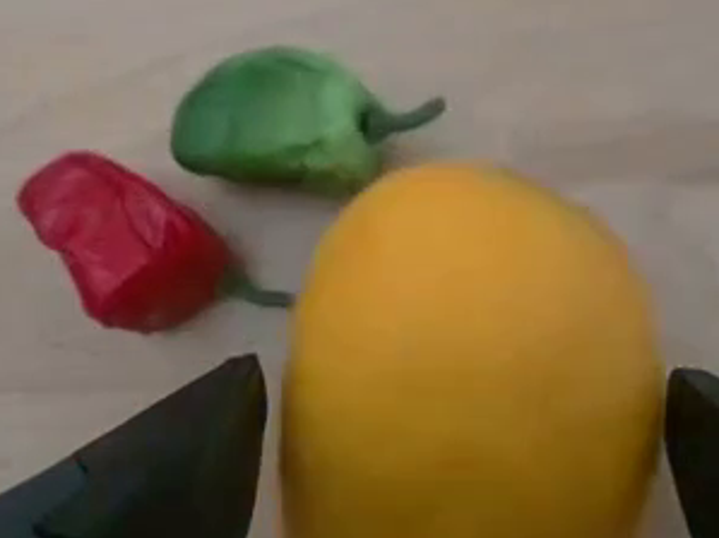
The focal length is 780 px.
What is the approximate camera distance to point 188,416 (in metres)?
0.08

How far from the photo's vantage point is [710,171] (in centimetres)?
14.1

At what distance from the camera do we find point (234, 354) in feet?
0.49

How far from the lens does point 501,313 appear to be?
9.5 centimetres

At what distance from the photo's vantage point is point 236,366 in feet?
0.33

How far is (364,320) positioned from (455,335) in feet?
0.04

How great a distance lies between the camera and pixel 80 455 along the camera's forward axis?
7.5 centimetres

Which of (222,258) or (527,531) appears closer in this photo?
(527,531)

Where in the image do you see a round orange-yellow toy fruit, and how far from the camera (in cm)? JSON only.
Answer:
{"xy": [470, 411], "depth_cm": 9.3}

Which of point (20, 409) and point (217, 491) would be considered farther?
point (20, 409)

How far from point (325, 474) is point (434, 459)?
0.01 meters

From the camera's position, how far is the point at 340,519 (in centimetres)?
9.7

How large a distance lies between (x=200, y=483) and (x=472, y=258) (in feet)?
0.14

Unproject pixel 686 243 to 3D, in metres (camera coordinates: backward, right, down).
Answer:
(-0.140, 0.060, -0.005)

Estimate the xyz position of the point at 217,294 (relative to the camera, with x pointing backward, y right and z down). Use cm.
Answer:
(-14.7, -2.6, 0.5)

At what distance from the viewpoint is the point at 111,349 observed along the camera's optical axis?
0.15 meters

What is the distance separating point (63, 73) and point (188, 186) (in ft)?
0.12

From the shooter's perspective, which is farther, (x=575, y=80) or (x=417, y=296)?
(x=575, y=80)
